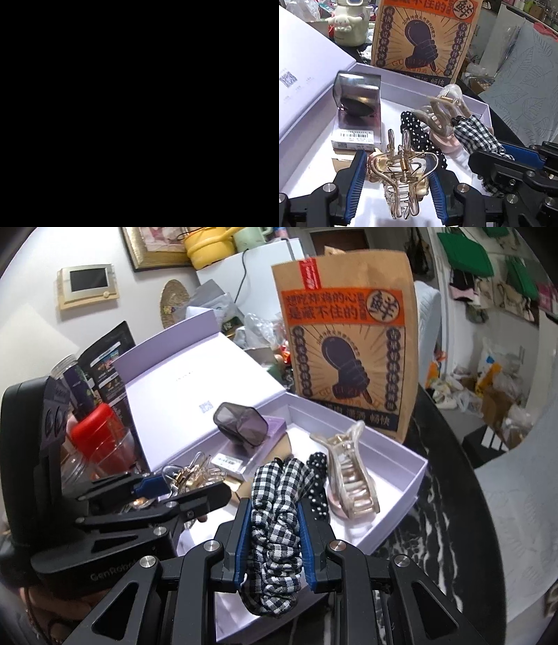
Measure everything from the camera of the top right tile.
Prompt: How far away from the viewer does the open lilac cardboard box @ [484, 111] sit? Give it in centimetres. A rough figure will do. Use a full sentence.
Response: The distance between the lens and the open lilac cardboard box @ [484, 111] is 25 centimetres.

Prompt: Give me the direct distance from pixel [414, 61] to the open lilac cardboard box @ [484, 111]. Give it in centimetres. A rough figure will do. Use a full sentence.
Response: In the real scene, pixel [414, 61] and the open lilac cardboard box @ [484, 111] are separated by 14 centimetres, point to point.

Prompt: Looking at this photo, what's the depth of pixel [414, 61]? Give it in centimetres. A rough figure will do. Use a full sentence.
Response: The distance between the lens and pixel [414, 61] is 27 centimetres.

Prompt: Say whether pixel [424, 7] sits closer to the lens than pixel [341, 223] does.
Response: no

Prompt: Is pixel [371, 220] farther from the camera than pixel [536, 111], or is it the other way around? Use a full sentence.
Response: Between pixel [371, 220] and pixel [536, 111], the greater distance from the camera belongs to pixel [536, 111].

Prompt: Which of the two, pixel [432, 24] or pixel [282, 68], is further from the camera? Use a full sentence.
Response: Between pixel [282, 68] and pixel [432, 24], the one that lies farther from the camera is pixel [432, 24].

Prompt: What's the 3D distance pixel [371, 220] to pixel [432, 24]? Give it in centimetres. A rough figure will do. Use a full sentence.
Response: Pixel [432, 24] lies at a distance from pixel [371, 220] of about 27 centimetres.

